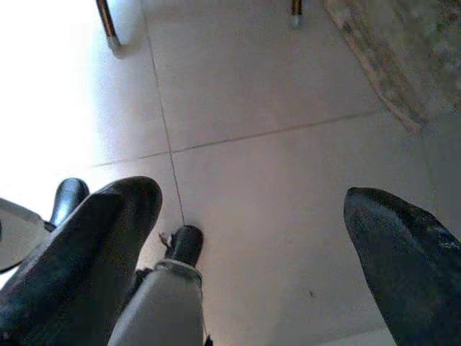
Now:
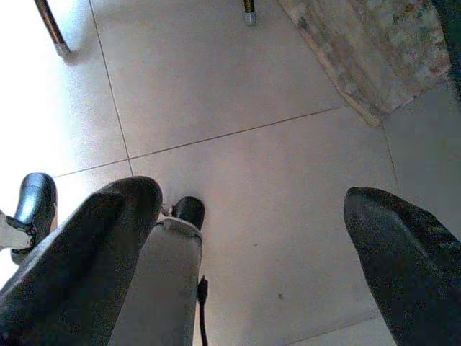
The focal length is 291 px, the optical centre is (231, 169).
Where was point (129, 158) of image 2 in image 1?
[170, 151]
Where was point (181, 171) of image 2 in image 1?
[221, 166]
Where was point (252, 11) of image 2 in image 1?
[299, 14]
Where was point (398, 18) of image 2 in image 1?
[442, 26]
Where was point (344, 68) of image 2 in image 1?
[385, 74]
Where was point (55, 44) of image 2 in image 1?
[108, 37]
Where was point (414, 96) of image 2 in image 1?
[455, 105]
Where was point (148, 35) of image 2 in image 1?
[196, 33]
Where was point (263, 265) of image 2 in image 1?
[297, 263]
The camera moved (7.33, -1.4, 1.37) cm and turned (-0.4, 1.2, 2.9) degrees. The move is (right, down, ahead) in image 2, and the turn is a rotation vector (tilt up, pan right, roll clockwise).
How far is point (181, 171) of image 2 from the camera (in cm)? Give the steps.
Match in image 1: (221, 166)
Lens distortion: small
Without the rotation = (221, 166) rotated by (0.4, -1.2, -2.9) degrees = (215, 165)
Parallax in x = 215 − 181 = 34 px
Pixels from centre = 215 − 231 = -16 px
Depth = (focal length × move right − pixels from centre × move ahead) ÷ parallax = (291 × 7.33 − (-16) × 1.37) ÷ 34 = (2133.03 − (-21.92)) ÷ 34 = 2154.95 ÷ 34 = 63.4 cm
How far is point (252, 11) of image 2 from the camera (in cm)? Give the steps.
Match in image 1: (299, 14)
Lens distortion: small
Without the rotation = (299, 14) rotated by (0.4, -1.2, -2.9) degrees = (285, 9)
Parallax in x = 285 − 252 = 33 px
Pixels from centre = 285 − 231 = 54 px
Depth = (focal length × move right − pixels from centre × move ahead) ÷ parallax = (291 × 7.33 − 54 × 1.37) ÷ 33 = (2133.03 − 73.98) ÷ 33 = 2059.05 ÷ 33 = 62.4 cm
